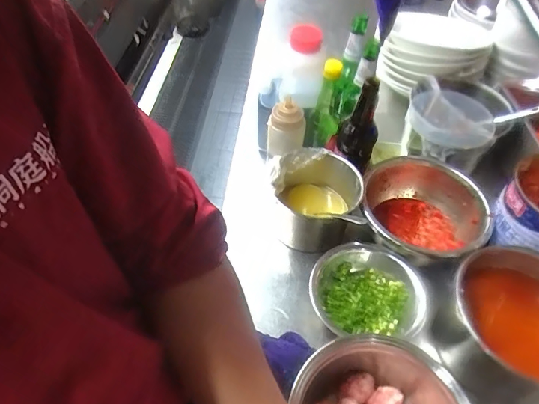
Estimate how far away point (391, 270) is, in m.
0.611
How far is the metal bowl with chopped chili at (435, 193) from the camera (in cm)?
72.0
